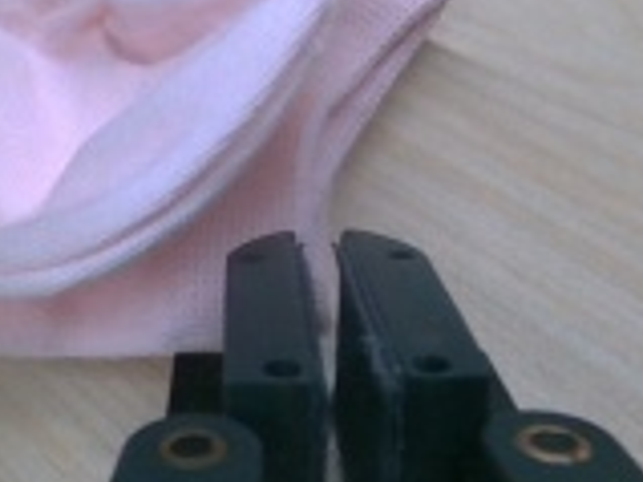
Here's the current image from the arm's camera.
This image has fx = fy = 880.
Find the depth of the spot at pixel (107, 261). Round it.
approx. 10cm
How far from the sock at (74, 115) is the spot at pixel (531, 334)? Round it.
approx. 7cm
What distance is the spot at pixel (34, 269) from the camera at? Round it.
approx. 10cm
How far is the spot at pixel (34, 269) to the spot at pixel (592, 42)? Round it.
approx. 10cm
What distance is the sock at (74, 115) from the camera at? Round it.
approx. 12cm
Need depth of the spot at pixel (584, 362) from the camera. Round it.
approx. 12cm
Tell me how far into the scene the spot at pixel (188, 6) sits, measured from the camera. Round it.
approx. 11cm
